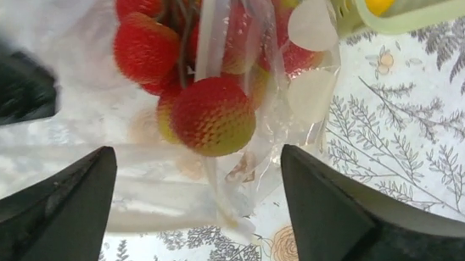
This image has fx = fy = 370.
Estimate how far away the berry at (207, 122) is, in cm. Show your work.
Actual size ≈ 3.3 cm
Endpoints: (182, 142), (244, 94)
Apparent size = √((244 - 182)² + (142 - 94)²) = 78 px
Depth = focal length · actual size / apparent size = 370 · 3.3 / 78 = 15.7 cm
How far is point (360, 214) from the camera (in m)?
0.08
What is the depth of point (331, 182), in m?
0.10
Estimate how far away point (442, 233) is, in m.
0.06
